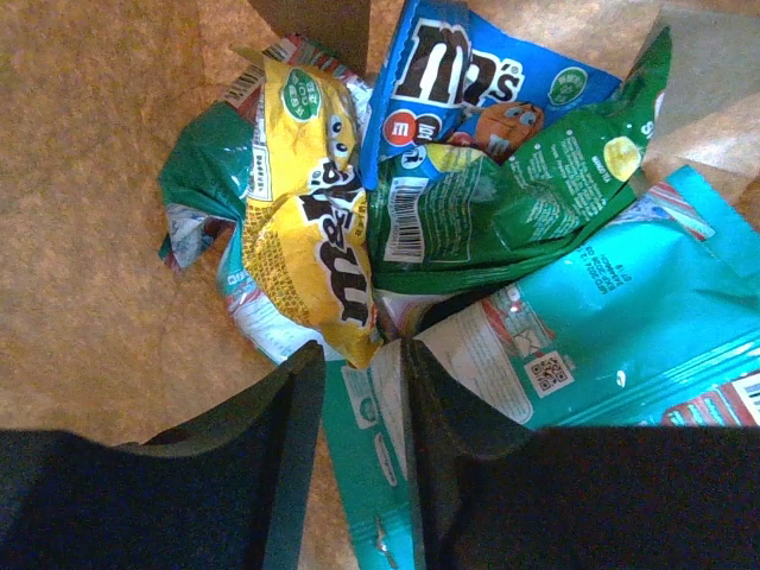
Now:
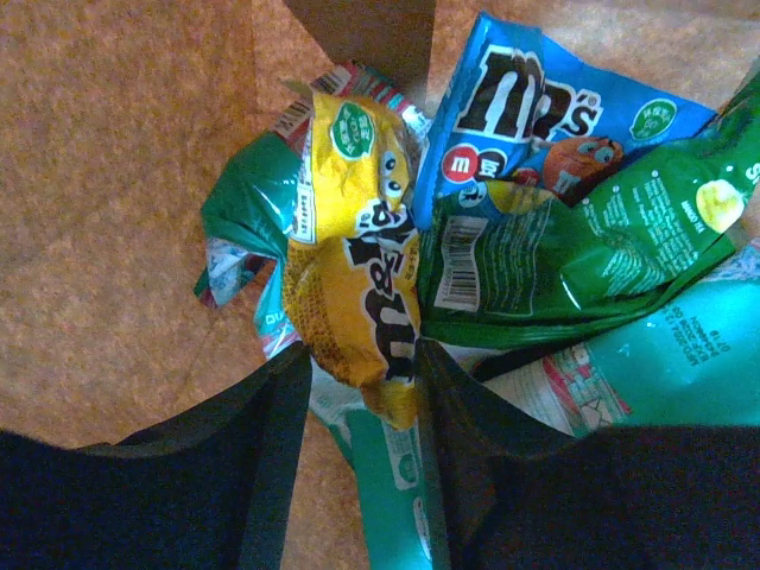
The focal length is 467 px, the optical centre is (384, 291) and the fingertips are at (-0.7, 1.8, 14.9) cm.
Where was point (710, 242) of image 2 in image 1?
[616, 190]
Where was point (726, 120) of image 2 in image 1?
[626, 85]
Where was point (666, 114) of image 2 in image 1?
[579, 81]
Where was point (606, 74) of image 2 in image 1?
[525, 45]
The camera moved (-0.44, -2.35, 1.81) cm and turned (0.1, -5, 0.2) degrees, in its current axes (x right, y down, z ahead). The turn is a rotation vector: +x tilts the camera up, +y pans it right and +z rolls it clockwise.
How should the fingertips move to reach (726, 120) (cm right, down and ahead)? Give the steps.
Match in image 1: (626, 85)
Lens distortion: small
Corrected for the turn = (626, 85) rotated by (-0.1, 5, -0.2) degrees = (679, 74)
Parallax in x = 679 - 726 = -47 px
Pixels from centre = 679 - 384 = 295 px
Depth = (focal length * move right - pixels from centre * move ahead) / parallax = (467 * (-0.44) - 295 * 1.81) / (-47) = (-205.48 - 533.95) / (-47) = -739.43 / (-47) = 15.7 cm
Right of the camera ≈ 11.7 cm
Down from the camera ≈ -5.8 cm
Offset = (right, down, depth) - fingertips = (11.7, -5.8, 15.7) - (-0.7, 1.8, 14.9) = (12.4, -7.6, 0.8) cm
If I closed now, would that point be between the fingertips? no
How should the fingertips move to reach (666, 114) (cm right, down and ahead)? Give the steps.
Match in image 1: (579, 81)
Lens distortion: small
Corrected for the turn = (579, 81) rotated by (-0.1, 5, -0.2) degrees = (628, 72)
Parallax in y = 72 - 114 = -42 px
Pixels from centre = 72 - 291 = -219 px
Depth = (focal length * move down - pixels from centre * move ahead) / parallax = (467 * (-2.35) - (-219) * 1.81) / (-42) = (-1097.45 - (-396.39)) / (-42) = -701.06 / (-42) = 16.7 cm
Right of the camera ≈ 10.2 cm
Down from the camera ≈ -6.4 cm
Offset = (right, down, depth) - fingertips = (10.2, -6.4, 16.7) - (-0.7, 1.8, 14.9) = (10.9, -8.2, 1.8) cm
If I closed now, would that point be between the fingertips? no
